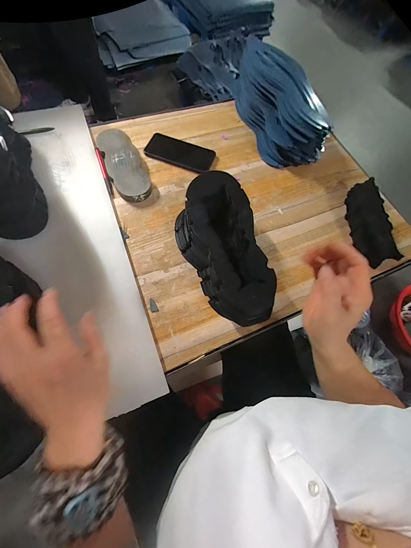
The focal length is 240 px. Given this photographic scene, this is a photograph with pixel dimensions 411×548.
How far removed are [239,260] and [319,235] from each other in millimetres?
247

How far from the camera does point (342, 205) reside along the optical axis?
544 millimetres

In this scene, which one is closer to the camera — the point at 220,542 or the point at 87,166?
the point at 220,542

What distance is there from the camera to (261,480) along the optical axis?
0.213m

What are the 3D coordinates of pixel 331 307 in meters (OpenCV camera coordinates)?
(0.136, 0.036, 0.258)

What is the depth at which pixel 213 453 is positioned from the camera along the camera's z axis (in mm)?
251

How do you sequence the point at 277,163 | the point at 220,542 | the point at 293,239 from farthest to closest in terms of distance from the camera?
the point at 277,163 → the point at 293,239 → the point at 220,542

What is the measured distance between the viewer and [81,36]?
1510 millimetres

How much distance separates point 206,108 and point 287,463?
0.798 m

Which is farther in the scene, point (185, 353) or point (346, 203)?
point (346, 203)

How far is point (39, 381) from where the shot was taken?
0.217 metres

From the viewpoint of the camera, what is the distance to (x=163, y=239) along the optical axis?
484 millimetres

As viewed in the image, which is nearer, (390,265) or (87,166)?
(390,265)

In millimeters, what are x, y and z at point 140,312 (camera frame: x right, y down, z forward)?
(-115, 69, 418)

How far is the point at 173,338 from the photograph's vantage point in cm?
40.8

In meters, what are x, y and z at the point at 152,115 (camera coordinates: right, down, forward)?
(-0.141, -0.425, 0.638)

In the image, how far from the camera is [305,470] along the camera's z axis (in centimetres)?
21.7

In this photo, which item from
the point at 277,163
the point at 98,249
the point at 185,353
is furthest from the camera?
the point at 277,163

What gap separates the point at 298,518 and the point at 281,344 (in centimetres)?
36.8

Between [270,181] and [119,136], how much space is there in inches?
14.39

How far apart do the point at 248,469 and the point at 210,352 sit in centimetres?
19.0

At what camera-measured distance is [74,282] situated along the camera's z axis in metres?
0.419

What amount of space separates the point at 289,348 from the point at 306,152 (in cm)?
43.9
